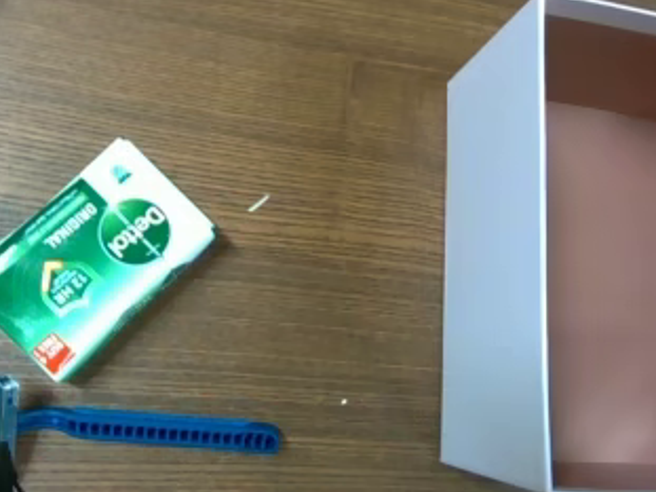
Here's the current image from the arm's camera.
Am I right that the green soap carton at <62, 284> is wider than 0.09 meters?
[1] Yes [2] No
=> 2
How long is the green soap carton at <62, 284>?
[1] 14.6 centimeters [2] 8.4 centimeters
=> 2
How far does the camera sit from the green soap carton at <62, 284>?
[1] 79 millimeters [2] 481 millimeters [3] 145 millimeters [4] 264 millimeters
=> 4
